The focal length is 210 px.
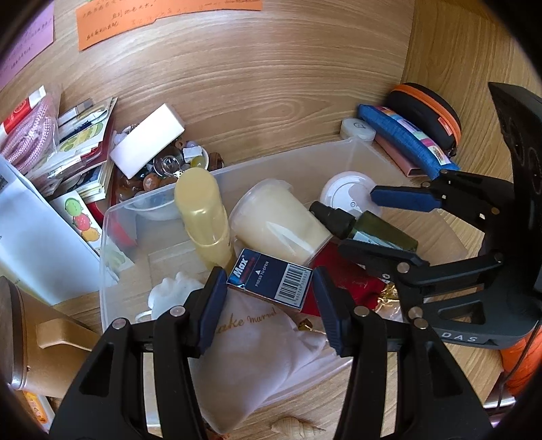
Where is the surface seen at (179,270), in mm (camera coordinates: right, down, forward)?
(-89, 50, 185)

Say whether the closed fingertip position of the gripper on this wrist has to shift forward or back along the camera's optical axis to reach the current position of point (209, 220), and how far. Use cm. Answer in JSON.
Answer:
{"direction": "back", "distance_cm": 2.9}

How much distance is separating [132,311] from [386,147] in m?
0.44

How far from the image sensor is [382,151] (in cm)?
32.6

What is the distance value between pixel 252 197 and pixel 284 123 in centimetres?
19.3

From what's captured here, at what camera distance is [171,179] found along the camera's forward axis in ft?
0.59

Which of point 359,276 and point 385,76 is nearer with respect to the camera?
point 359,276

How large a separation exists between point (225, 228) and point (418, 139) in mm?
316

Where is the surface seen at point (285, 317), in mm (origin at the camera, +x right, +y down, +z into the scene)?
(10, 68, 132)

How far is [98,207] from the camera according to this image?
0.430 ft

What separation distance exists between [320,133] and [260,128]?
0.393 ft

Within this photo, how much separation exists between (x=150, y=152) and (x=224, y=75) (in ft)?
0.43

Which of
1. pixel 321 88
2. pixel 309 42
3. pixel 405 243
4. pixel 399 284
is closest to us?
pixel 399 284

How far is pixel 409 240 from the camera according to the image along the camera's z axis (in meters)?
0.13

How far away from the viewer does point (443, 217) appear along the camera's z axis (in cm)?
23.5

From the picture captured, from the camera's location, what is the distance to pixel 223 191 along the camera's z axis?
18.2cm

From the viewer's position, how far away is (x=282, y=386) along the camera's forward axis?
0.07 m

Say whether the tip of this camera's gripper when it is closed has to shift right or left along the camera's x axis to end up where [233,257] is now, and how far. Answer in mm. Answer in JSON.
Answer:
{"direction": "left", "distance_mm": 26}

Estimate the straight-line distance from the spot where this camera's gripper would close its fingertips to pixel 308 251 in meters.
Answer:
0.03

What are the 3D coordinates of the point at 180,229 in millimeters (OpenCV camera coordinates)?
(-98, 12, 210)

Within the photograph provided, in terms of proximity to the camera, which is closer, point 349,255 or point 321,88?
point 349,255

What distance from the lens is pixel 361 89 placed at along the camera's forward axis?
0.30 meters

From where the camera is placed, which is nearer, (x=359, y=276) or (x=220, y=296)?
(x=220, y=296)

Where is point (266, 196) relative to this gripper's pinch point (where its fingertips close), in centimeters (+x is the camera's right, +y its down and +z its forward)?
(-0.3, -5.1, 2.3)

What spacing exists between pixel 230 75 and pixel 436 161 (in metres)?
0.31

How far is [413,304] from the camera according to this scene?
78mm

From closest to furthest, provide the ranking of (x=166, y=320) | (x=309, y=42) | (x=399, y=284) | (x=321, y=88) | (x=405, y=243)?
(x=166, y=320) < (x=399, y=284) < (x=405, y=243) < (x=309, y=42) < (x=321, y=88)
